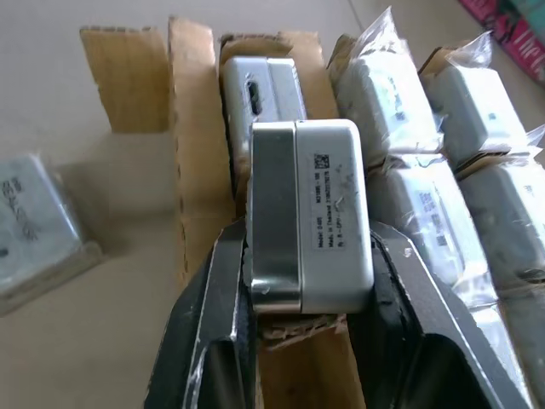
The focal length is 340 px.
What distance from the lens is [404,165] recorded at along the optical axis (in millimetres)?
110

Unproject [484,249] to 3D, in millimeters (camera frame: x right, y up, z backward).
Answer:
(77, -17, -118)

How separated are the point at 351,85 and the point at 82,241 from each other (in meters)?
0.11

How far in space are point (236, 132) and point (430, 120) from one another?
67mm

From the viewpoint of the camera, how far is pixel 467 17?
244 millimetres

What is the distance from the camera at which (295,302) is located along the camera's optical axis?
67 mm

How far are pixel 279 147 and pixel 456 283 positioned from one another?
6.8 cm

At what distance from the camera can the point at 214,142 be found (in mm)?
117

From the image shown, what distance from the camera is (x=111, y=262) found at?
12.9cm

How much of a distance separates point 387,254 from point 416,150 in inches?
2.14

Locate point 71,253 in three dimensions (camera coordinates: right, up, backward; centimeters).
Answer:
(-6.5, -1.7, -11.0)

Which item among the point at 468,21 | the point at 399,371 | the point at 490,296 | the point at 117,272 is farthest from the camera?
the point at 468,21

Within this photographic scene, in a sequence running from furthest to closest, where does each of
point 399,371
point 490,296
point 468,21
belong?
point 468,21, point 490,296, point 399,371

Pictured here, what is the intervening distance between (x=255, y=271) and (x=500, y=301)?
0.10m

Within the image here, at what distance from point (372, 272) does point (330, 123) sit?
0.115 feet

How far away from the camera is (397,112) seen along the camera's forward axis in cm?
11.6

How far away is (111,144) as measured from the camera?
0.15m

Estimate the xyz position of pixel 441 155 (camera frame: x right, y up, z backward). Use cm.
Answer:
(5.9, 1.6, -11.5)

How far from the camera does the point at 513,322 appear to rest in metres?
0.11

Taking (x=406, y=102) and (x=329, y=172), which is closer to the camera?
(x=329, y=172)

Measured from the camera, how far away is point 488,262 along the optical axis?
0.384 feet

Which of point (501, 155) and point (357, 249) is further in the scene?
point (501, 155)

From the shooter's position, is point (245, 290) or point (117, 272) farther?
point (117, 272)
